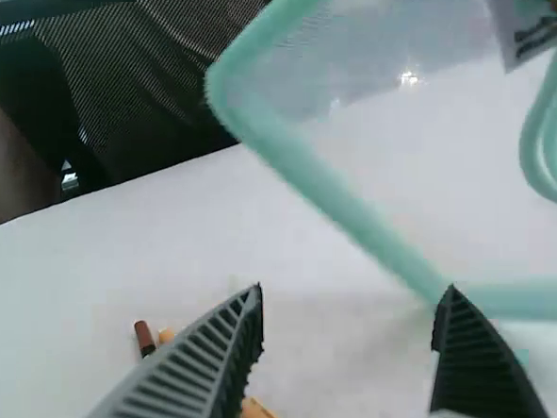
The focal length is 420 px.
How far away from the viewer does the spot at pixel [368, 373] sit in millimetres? 251 millimeters
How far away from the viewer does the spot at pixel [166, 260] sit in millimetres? 366 millimeters
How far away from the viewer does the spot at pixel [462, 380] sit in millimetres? 89 millimeters
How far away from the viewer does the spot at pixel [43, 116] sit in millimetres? 629 millimeters
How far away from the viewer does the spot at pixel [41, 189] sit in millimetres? 1304 millimeters
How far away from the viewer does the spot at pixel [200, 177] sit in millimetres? 460 millimeters
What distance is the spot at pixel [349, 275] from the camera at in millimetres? 313 millimeters
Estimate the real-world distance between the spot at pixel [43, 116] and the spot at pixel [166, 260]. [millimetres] 400 millimeters
